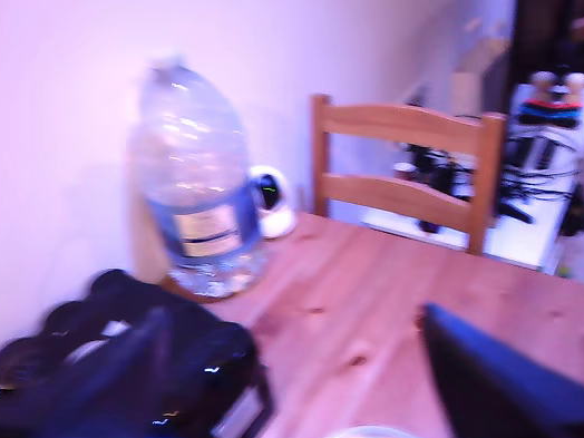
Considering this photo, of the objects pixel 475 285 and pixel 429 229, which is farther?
pixel 429 229

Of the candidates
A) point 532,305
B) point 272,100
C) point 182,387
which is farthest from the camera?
point 272,100

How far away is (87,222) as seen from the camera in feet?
2.119

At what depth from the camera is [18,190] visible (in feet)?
1.841

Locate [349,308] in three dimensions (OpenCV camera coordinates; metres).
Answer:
(0.079, 0.122, 0.696)

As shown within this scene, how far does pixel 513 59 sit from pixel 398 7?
0.313 meters

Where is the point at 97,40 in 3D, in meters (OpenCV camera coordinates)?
(-0.232, -0.213, 0.594)

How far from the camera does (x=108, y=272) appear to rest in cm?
63.4

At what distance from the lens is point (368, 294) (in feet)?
2.336

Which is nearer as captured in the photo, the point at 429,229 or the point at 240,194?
the point at 240,194

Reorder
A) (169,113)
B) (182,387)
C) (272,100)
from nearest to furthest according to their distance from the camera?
(182,387)
(169,113)
(272,100)

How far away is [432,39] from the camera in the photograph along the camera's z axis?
1.473 m

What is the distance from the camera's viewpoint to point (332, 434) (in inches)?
21.58

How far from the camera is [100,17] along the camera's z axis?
0.590 metres

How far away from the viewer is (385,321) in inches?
26.36

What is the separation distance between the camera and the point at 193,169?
2.044ft

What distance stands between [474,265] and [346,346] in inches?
9.15

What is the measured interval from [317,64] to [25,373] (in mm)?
753

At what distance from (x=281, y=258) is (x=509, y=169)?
1.004m

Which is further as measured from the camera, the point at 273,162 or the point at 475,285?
the point at 273,162

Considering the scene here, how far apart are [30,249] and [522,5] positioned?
115.2 centimetres

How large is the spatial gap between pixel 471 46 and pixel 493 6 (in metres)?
0.277

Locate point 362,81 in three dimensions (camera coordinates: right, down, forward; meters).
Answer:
(0.166, -0.321, 1.183)
